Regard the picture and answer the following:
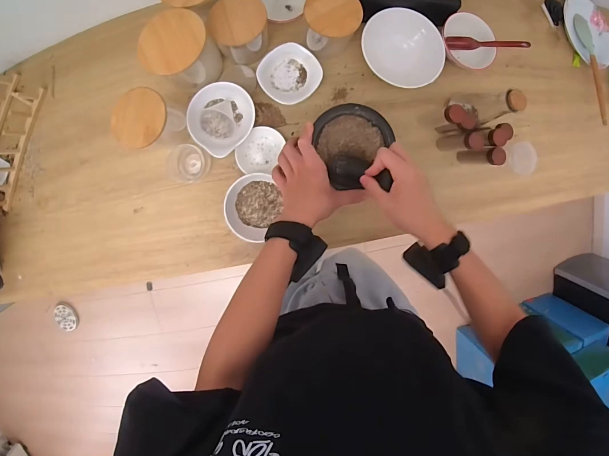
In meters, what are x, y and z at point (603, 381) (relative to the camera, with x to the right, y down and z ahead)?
(1.126, 0.596, 0.877)

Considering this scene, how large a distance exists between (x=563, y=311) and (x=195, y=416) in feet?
5.939

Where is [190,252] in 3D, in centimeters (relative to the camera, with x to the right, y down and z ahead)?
(-20.7, 4.4, 61.3)

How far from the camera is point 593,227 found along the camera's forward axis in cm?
159.1

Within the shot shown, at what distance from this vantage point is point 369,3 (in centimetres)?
49.1

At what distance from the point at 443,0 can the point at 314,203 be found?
0.431m

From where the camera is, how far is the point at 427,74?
569 mm

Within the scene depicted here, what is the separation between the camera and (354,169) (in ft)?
1.580

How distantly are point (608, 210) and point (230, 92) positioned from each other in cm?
207.3

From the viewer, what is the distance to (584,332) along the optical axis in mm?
1162

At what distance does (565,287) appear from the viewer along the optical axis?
1.478 meters

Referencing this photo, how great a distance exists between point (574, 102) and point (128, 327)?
1.854 meters

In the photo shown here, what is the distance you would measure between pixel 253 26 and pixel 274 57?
12.5 centimetres

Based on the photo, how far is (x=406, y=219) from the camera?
0.423m

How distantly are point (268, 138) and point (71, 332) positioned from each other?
1565 mm

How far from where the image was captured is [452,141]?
2.000ft

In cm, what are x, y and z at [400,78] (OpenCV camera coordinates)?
(16.8, -27.0, 57.4)

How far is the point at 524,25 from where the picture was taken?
0.576m
